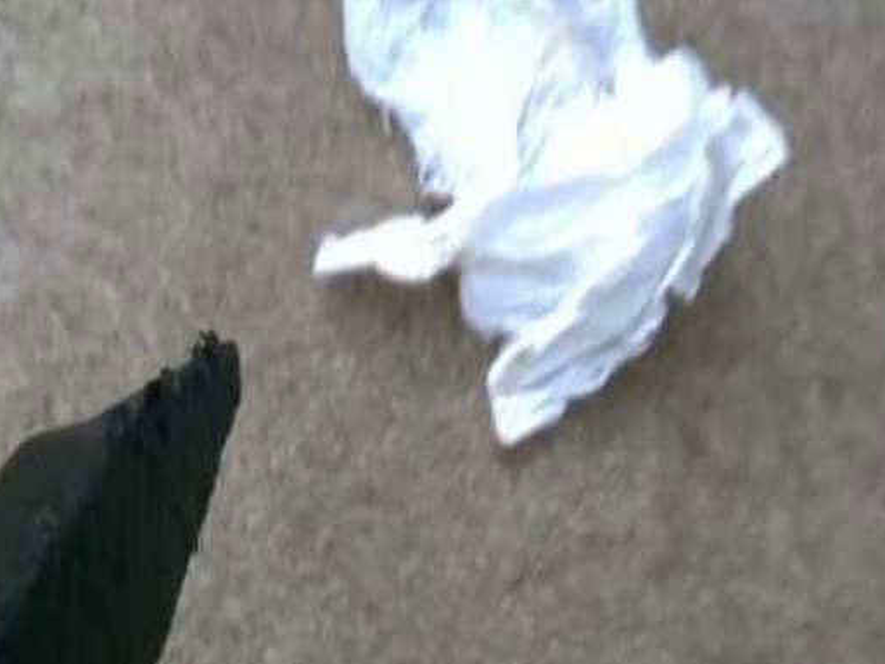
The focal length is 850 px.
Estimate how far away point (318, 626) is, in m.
0.162
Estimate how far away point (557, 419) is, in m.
0.191
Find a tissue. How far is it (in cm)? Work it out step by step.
Pixel: (588, 166)
Endpoints: (344, 9), (668, 300)
Apparent size = √((668 − 344)² + (300 − 9)²) = 435 px
Physical size ≈ 10.3 cm
Distance = focal length × physical size ÷ apparent size = 850 × 10.3 ÷ 435 = 20.1 cm
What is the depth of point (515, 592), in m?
0.175
